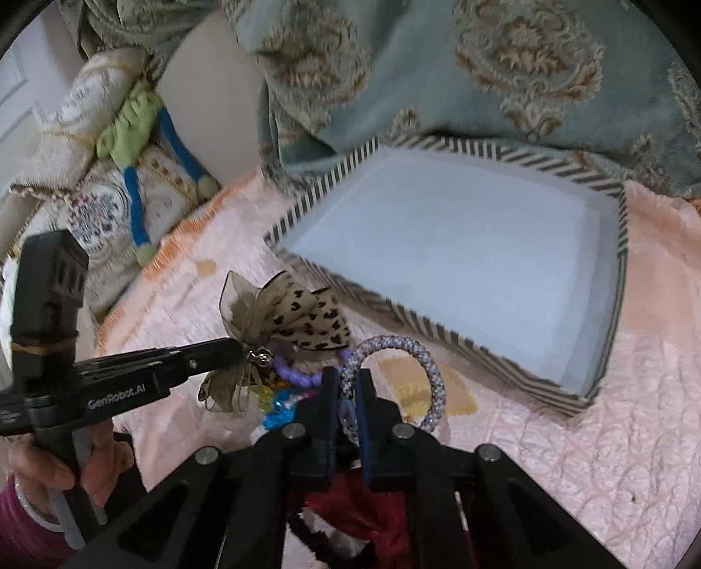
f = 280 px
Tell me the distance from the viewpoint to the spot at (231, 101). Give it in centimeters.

51.1 centimetres.

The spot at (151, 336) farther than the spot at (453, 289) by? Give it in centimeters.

11.5 centimetres.

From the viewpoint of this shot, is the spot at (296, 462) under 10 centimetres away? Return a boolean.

True

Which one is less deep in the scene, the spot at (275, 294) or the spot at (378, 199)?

The spot at (275, 294).

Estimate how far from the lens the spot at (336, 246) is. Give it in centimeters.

30.0 centimetres.

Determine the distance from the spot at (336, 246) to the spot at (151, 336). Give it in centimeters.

29.8 centimetres.

